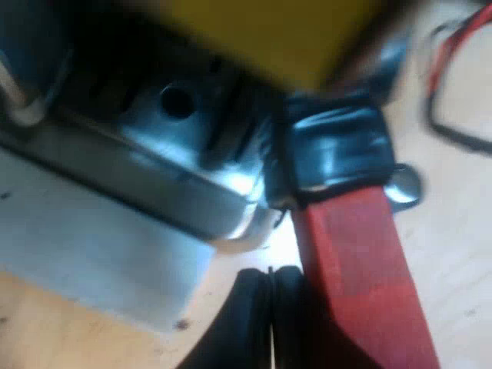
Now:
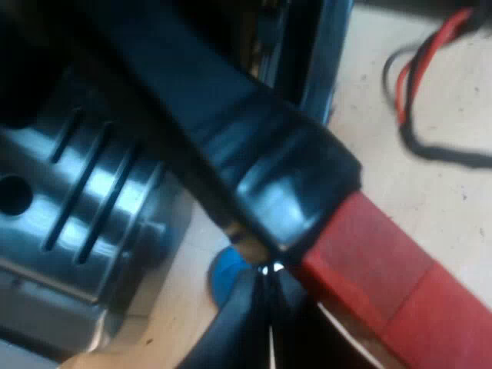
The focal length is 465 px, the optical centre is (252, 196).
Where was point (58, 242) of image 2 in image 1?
[215, 146]
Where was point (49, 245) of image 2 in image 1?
[209, 148]
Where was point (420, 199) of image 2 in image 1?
out of view
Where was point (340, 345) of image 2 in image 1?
on the gripper
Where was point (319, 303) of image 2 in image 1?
on the gripper
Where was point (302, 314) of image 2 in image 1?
on the gripper
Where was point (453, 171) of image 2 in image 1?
out of view
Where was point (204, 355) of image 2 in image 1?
on the gripper
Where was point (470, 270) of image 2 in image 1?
out of view
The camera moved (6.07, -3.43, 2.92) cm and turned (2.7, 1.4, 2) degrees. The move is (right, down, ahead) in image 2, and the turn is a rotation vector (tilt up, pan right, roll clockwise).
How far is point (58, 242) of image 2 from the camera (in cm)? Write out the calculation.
In image 1: (215, 146)
Lens distortion: small
Without the rotation = (215, 146) rotated by (-2.7, -1.4, -2) degrees = (202, 169)
Shift in x = 202 - 58 = 144 px
Pixels from centre = 202 - 252 = -50 px
Depth = (focal length * move right - pixels from centre * move ahead) / shift = (465 * 6.07 - (-50) * 2.92) / 144 = (2822.55 - (-146)) / 144 = 2968.55 / 144 = 20.6 cm
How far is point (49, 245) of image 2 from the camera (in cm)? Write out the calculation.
In image 1: (209, 148)
Lens distortion: small
Without the rotation = (209, 148) rotated by (-2.7, -1.4, -2) degrees = (196, 172)
Shift in x = 196 - 49 = 147 px
Pixels from centre = 196 - 252 = -56 px
Depth = (focal length * move right - pixels from centre * move ahead) / shift = (465 * 6.07 - (-56) * 2.92) / 147 = (2822.55 - (-163.52)) / 147 = 2986.07 / 147 = 20.3 cm
